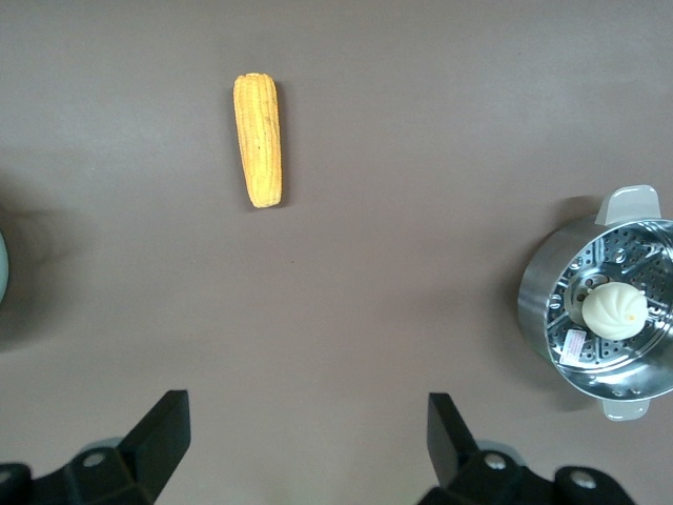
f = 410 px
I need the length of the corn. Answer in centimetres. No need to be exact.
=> 15
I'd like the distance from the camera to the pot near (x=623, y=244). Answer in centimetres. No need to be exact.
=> 55
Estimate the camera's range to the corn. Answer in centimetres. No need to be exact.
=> 46
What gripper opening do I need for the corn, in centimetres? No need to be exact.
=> 5
